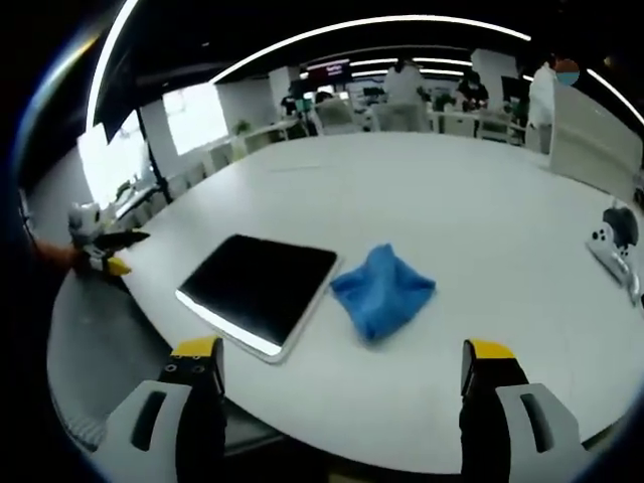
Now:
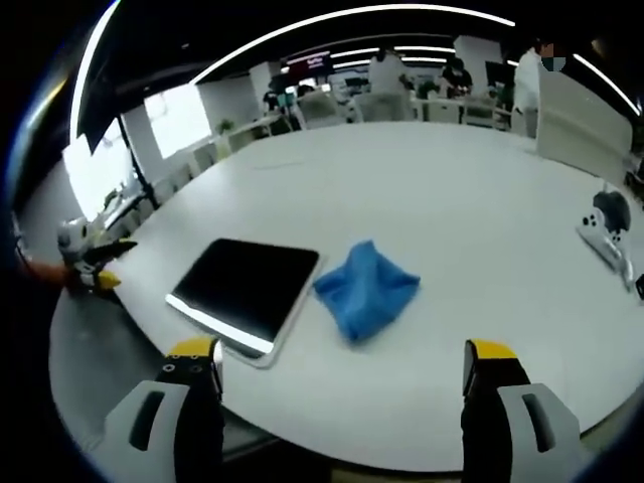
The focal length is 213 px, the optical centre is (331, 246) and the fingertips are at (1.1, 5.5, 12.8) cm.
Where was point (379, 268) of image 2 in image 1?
[397, 271]
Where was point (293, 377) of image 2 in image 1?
[305, 374]
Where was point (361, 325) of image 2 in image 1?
[379, 324]
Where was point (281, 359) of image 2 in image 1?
[294, 355]
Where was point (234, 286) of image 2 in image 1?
[248, 283]
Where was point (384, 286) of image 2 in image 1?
[402, 288]
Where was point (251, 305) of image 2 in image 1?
[264, 302]
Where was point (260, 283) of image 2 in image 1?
[275, 280]
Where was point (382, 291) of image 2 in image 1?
[400, 292]
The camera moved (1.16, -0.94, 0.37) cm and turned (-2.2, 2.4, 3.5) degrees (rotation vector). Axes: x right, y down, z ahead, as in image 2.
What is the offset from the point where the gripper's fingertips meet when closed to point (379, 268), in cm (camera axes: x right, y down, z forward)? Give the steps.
In image 1: (397, 271)
Lens distortion: small
With the camera's turn undone = (397, 271) rotated by (2.2, -2.4, -3.5) degrees = (388, 259)
Parallax in x = 388 - 379 = 9 px, too small to triangulate
Depth ≈ 21.9 cm
Right of the camera = (x - centre x) × depth / focal length = (379 - 331) × 21.9 / 213 = 4.9 cm
Down from the camera = (y - centre y) × depth / focal length = (268 - 246) × 21.9 / 213 = 2.3 cm
From the fingertips = (right, down, depth) - fingertips = (4.9, 2.3, 21.9) - (1.1, 5.5, 12.8) = (3.8, -3.2, 9.1) cm
Would closing now pinch that exact spot? no
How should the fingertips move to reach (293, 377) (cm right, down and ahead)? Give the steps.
In image 1: (305, 374)
Lens distortion: too large to triangulate
Depth ≈ 16.7 cm
Right of the camera ≈ -3.6 cm
Down from the camera ≈ 12.1 cm
From the fingertips = (right, down, depth) - fingertips = (-3.6, 12.1, 16.7) - (1.1, 5.5, 12.8) = (-4.7, 6.6, 3.9) cm
Would closing now pinch that exact spot? no
